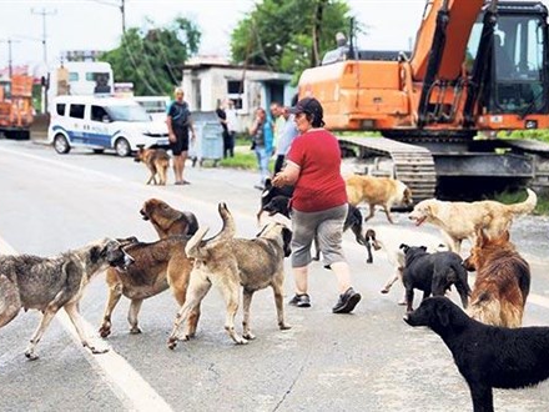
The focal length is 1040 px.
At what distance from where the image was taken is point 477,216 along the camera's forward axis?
38.9 feet

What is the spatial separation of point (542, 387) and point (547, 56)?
13.3m

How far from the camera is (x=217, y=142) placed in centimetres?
3081

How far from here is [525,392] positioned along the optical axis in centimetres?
668

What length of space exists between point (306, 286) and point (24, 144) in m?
43.3

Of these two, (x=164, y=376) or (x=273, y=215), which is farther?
(x=273, y=215)

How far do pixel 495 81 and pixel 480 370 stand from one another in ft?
44.8

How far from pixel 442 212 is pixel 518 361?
6.20 m

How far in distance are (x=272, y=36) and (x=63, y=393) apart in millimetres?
50693

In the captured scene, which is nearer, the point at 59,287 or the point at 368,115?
the point at 59,287

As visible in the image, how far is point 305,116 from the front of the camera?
30.2ft

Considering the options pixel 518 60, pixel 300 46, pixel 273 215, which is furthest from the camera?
pixel 300 46

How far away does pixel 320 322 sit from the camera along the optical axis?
9.03 metres

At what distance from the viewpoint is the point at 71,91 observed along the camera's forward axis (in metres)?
53.5

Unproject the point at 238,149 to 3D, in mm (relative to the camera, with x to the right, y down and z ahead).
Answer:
(-1414, -2259, 41444)

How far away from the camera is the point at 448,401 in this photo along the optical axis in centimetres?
651

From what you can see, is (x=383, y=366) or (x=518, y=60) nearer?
(x=383, y=366)

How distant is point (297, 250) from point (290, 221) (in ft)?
3.39

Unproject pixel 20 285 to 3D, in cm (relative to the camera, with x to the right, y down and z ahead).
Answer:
(-186, 58, 766)

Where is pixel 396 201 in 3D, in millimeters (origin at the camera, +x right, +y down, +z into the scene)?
(1891, -68, 16137)

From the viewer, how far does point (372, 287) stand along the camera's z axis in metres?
10.7

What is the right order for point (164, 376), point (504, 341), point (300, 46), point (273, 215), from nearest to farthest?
point (504, 341) → point (164, 376) → point (273, 215) → point (300, 46)

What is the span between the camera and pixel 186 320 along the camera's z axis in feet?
27.1
